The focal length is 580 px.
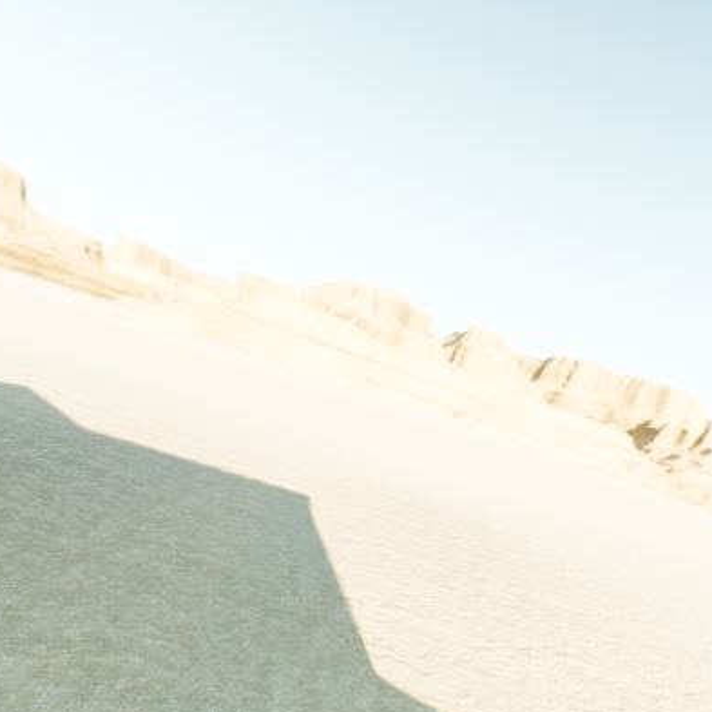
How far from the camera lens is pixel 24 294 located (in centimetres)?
6364

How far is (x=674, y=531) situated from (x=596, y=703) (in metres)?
36.9

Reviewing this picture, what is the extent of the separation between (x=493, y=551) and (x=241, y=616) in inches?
422

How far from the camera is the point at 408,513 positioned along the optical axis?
19.2 meters

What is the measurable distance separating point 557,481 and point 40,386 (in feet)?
137

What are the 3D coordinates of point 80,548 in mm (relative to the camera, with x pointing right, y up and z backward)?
(-4325, -3163, -9876)

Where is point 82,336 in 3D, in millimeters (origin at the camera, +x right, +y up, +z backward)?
(-17869, 982, -42115)

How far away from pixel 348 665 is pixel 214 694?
219 centimetres

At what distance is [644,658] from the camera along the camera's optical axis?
39.2 feet

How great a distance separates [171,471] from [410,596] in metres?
7.39

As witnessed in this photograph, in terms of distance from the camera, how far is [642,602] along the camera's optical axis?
1674cm

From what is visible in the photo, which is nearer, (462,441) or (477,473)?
(477,473)

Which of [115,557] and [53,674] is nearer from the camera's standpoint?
[53,674]

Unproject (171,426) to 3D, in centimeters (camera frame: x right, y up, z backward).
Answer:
(-632, -266, -2151)

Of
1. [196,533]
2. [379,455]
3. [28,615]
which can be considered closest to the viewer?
[28,615]

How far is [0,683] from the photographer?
247 inches

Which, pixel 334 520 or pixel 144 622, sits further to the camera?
pixel 334 520

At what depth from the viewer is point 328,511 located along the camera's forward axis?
1646 cm

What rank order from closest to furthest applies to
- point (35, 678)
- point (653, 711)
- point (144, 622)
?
point (35, 678)
point (144, 622)
point (653, 711)

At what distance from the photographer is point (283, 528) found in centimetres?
1384

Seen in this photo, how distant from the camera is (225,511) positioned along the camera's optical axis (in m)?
13.8

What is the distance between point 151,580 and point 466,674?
5.24 m

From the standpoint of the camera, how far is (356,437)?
34875mm
